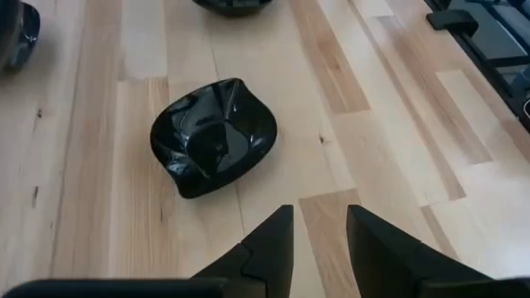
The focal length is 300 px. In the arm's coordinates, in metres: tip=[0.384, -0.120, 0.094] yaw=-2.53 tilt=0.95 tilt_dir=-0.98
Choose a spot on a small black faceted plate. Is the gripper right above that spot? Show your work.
Small black faceted plate: at (213, 134)
Spot straight below the gripper: (306, 287)
Offset right in the picture ≈ -0.069 m
Offset up in the picture ≈ 0.101 m
Picture right, in the arm's axes = (cos(yaw), sin(yaw)) = (cos(-2.53), sin(-2.53)) = (-0.819, -0.574)
Picture up, in the arm's axes = (-sin(yaw), cos(yaw)) = (0.574, -0.819)
Move = offset right × picture right + offset up × picture up = -0.069 × (-0.819, -0.574) + 0.101 × (0.574, -0.819) = (0.114, -0.043) m
Goal = tip + move = (0.384, -0.120) + (0.114, -0.043) = (0.498, -0.163) m
Length of the move = √(0.114² + (-0.043)²) = 0.122 m
Lined up (within 0.02 m)? 0.122 ≥ 0.02, so no
